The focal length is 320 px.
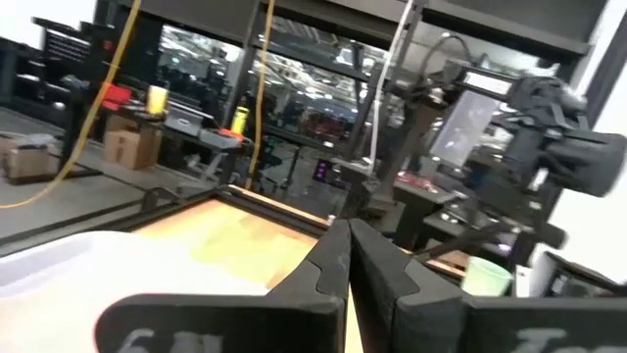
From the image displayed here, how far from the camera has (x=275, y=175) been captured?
3.456 meters

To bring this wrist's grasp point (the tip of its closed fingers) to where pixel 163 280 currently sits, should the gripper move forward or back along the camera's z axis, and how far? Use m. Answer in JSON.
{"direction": "forward", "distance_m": 0.306}

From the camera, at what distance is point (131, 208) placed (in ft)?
7.539

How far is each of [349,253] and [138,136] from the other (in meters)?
3.394

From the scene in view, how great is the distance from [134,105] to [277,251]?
191.2cm

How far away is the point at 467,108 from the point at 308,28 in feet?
9.675

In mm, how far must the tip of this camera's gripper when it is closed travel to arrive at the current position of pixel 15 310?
374

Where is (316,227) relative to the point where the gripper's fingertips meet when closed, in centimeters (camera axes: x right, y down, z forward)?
(-0.9, 10.1, 67.6)

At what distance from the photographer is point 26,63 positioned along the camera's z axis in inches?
114.24

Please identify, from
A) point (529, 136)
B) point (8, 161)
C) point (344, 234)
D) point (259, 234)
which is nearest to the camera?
point (344, 234)

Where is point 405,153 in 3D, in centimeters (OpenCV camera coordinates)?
(19.2, -5.6, 68.9)

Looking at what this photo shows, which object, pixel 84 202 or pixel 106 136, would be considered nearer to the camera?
pixel 84 202

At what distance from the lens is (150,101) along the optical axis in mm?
2085

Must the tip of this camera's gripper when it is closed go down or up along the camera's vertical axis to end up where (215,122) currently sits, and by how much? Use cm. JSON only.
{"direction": "up", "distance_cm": 40.0}

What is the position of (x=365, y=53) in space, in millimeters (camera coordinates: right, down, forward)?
(508, -1296, 3253)

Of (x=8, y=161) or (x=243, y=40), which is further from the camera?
(x=243, y=40)

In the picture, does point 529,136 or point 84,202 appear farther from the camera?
point 84,202

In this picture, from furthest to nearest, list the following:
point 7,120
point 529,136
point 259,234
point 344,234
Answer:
1. point 7,120
2. point 259,234
3. point 529,136
4. point 344,234

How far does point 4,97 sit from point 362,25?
11.262 feet

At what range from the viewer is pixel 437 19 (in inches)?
114.02

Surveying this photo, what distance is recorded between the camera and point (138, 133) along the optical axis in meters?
3.001

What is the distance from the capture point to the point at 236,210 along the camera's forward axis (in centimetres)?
75.5

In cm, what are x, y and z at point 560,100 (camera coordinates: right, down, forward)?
(34.9, -11.3, 44.8)

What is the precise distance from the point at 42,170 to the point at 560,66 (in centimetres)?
442.1

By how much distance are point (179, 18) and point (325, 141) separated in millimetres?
1873

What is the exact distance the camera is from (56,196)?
209.5 centimetres

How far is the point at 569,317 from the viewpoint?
3.4 cm
